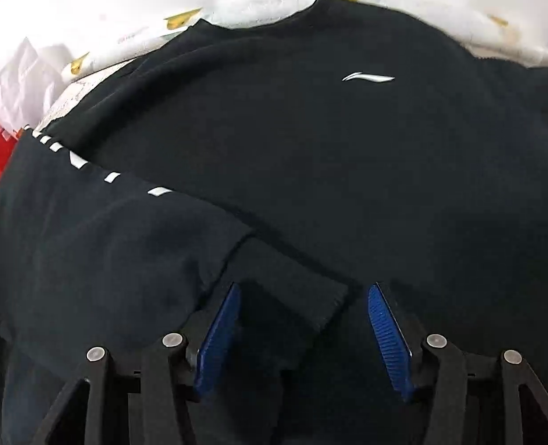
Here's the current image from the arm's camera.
Find a black long-sleeved sweatshirt. Give the pixel, then the depth in centimeters.
<343, 146>, 14cm

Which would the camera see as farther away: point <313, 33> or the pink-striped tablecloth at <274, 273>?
Can't see any pink-striped tablecloth

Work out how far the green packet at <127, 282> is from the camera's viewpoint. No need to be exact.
No green packet in this image

